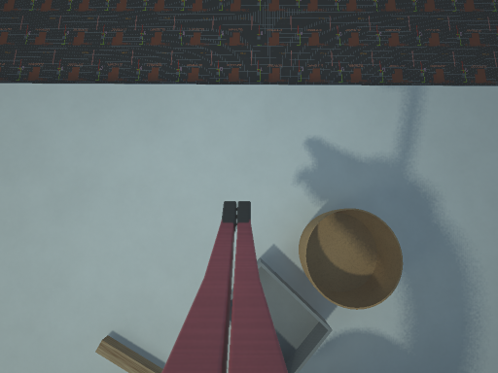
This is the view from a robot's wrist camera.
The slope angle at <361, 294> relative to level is 86°.
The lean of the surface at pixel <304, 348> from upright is 1°.
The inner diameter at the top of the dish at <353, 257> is 4 inches.
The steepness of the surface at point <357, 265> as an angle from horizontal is 0°.
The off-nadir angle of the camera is 8°.
